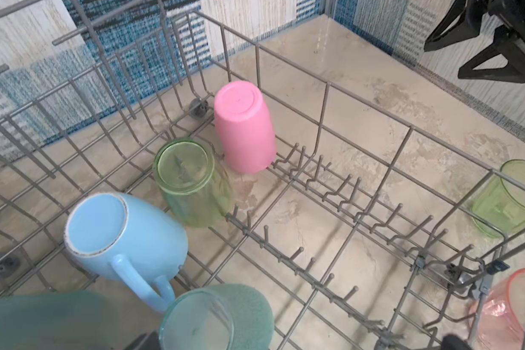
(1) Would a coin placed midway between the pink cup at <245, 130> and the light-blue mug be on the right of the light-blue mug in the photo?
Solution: yes
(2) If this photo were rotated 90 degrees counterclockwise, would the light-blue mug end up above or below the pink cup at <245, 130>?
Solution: below
